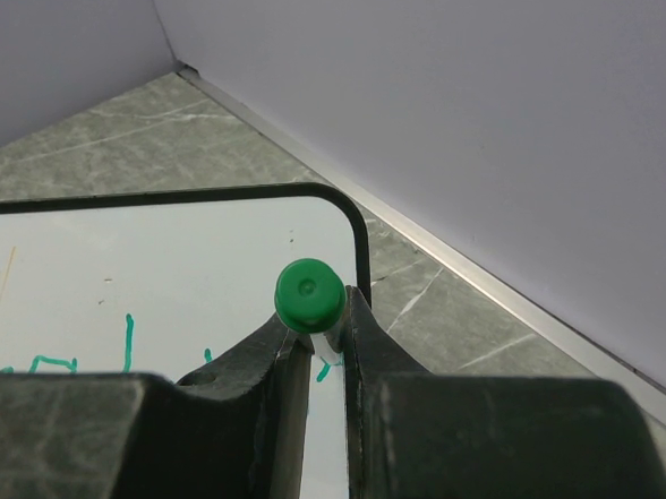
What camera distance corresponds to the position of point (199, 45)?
623 millimetres

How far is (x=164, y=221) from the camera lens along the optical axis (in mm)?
200

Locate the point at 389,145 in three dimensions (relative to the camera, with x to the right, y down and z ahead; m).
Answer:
(0.053, -0.098, 0.417)

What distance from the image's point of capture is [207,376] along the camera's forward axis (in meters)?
0.078

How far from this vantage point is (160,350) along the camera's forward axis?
19.8cm

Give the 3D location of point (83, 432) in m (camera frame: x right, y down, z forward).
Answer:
(-0.018, 0.013, 0.032)

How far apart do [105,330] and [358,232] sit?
0.397 feet

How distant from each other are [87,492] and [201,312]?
172 millimetres

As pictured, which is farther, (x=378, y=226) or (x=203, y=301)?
(x=378, y=226)

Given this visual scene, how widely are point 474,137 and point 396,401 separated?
0.329 m

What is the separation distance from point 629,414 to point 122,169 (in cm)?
58.1

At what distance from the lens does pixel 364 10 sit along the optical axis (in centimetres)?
34.5

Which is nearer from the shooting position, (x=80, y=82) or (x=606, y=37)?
(x=606, y=37)

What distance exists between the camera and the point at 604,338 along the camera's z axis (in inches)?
13.25

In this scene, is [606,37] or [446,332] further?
[446,332]

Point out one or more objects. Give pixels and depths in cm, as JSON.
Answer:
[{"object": "whiteboard", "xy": [143, 257], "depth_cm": 20.0}, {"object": "green-ended marker", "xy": [309, 294], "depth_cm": 9.2}]

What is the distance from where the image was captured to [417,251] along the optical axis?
40.9 centimetres

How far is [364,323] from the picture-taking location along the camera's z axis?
0.364ft
